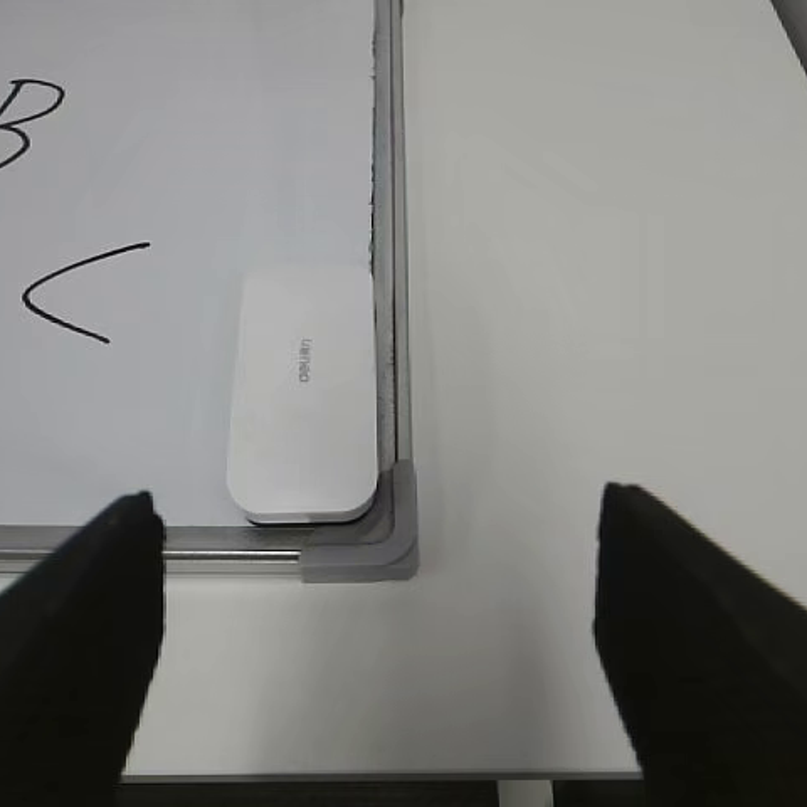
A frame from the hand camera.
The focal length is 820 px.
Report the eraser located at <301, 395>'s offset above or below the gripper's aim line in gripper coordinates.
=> down 8.3 cm
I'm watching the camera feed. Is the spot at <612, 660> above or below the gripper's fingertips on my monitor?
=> below
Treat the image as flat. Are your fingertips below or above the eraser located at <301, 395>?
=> below
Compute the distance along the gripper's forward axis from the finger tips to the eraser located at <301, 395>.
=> 22.0 cm
